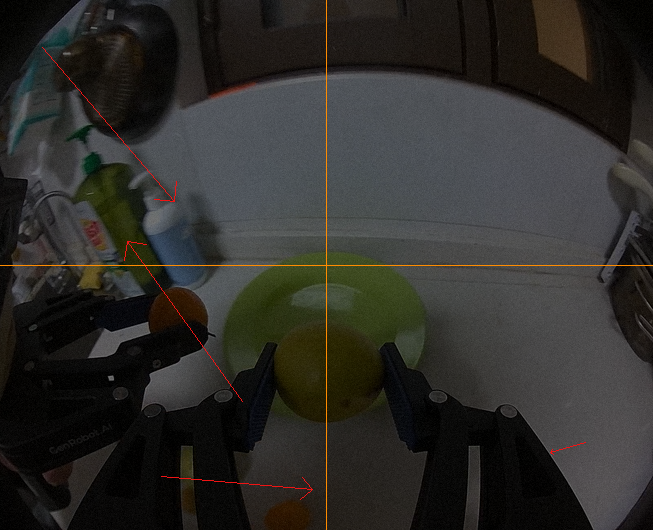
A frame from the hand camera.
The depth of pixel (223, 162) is 29 centimeters.
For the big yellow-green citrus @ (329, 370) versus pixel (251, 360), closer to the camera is the big yellow-green citrus @ (329, 370).
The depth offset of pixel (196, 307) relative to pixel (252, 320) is -14 centimeters.
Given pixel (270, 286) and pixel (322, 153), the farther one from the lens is pixel (270, 286).
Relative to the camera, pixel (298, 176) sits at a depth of 29 centimeters.
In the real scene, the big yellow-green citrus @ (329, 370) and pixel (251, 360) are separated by 18 centimeters, point to point.
